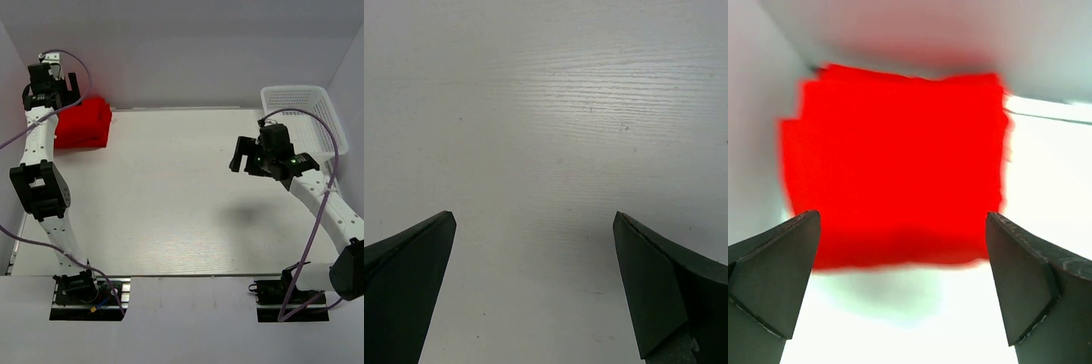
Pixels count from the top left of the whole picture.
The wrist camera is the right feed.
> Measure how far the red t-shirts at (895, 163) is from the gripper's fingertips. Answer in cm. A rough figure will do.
19
